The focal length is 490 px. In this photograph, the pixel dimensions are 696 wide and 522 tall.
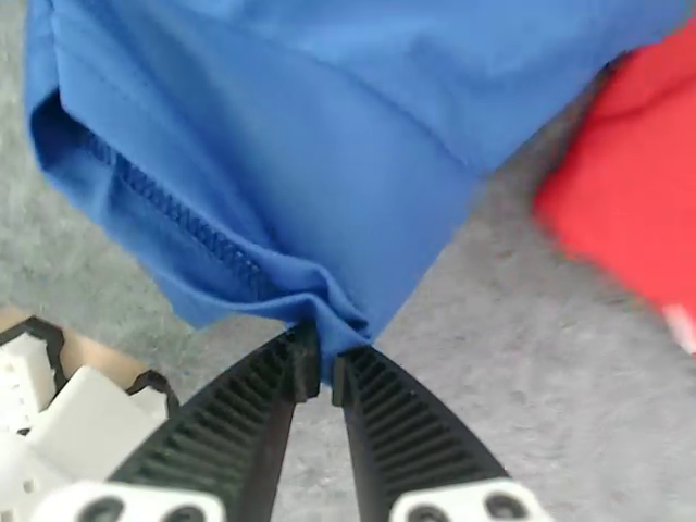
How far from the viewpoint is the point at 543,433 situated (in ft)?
0.808

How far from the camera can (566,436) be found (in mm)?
247

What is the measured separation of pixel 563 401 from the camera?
23.9cm

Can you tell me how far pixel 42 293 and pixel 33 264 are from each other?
0.013 meters

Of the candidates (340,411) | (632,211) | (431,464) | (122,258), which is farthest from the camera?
(340,411)

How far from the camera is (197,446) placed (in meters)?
0.086

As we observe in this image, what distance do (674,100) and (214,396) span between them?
169 millimetres

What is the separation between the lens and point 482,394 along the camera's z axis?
23.6cm

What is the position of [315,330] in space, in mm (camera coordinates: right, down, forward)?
(-11, 18, 129)

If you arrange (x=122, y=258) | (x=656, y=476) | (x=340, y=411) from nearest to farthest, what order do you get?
1. (x=122, y=258)
2. (x=340, y=411)
3. (x=656, y=476)

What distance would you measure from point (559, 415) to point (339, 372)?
0.168m

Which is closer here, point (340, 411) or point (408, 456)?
point (408, 456)

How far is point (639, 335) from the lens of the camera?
0.226 m

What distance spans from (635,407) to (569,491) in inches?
2.33

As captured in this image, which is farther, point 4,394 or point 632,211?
point 4,394

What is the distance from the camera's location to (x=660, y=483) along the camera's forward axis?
0.263 metres

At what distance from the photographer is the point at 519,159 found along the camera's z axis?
0.192m

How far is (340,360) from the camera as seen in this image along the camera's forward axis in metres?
0.119

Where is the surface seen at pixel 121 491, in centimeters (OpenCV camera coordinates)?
(-3.5, 3.4, 7.3)

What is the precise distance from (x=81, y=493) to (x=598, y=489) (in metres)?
0.269

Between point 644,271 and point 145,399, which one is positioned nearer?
point 644,271

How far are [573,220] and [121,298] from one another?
0.596ft

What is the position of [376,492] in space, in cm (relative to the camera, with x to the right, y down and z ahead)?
(0.3, 3.7, 8.0)
